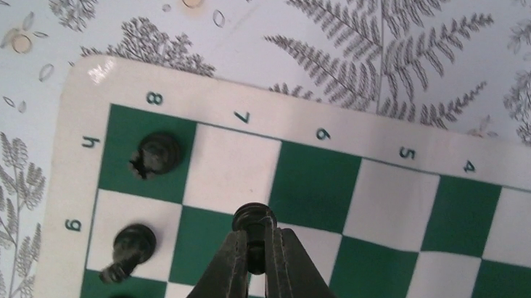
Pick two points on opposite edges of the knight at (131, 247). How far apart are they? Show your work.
Physical size ≈ 2.7 cm
Edges: (101, 278), (150, 229)
Apparent size = √((150 - 101)² + (278 - 229)²) = 69 px
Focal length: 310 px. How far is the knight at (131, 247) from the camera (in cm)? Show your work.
Distance from the camera = focal length × physical size / apparent size = 310 × 2.7 / 69 = 12.1 cm
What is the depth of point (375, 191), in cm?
14.1
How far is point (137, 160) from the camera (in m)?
0.109
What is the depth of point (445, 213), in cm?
14.5
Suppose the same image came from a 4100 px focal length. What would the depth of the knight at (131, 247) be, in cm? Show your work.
Distance from the camera = focal length × physical size / apparent size = 4100 × 2.7 / 69 = 160.4 cm
